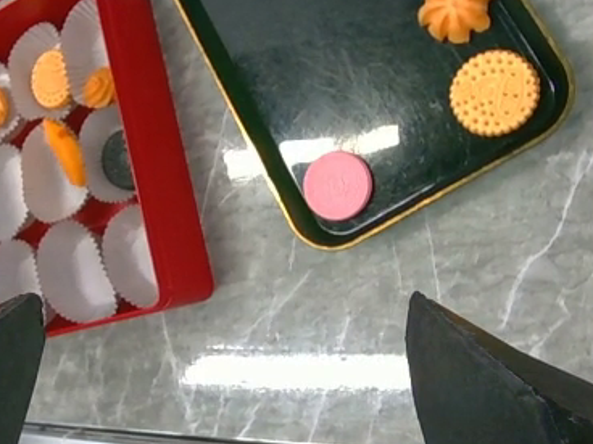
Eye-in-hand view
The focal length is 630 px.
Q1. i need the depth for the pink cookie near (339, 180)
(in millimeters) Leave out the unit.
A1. 404

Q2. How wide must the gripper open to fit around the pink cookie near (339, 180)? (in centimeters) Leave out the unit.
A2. 4

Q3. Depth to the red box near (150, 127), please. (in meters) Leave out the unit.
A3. 0.44

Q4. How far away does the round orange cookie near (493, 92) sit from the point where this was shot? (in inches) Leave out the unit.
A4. 14

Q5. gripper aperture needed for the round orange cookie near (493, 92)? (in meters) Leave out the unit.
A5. 0.05

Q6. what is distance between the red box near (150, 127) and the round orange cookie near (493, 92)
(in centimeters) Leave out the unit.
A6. 22

